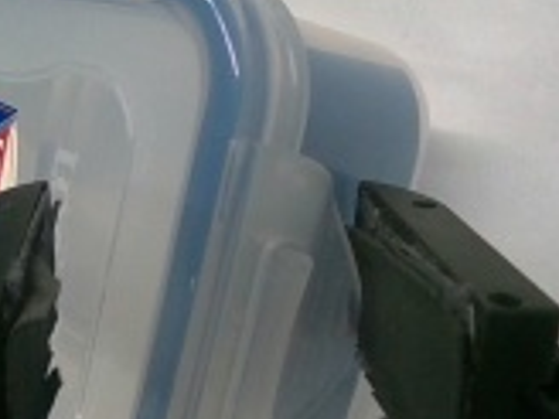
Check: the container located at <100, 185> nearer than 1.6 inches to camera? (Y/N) N
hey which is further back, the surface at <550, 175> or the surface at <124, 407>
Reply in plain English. Probably the surface at <550, 175>.
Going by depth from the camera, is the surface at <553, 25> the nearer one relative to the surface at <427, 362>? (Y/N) N
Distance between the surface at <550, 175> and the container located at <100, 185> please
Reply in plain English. Roughly 3.0 inches in a straight line.
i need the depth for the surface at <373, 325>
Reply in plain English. 3.6 inches, roughly.
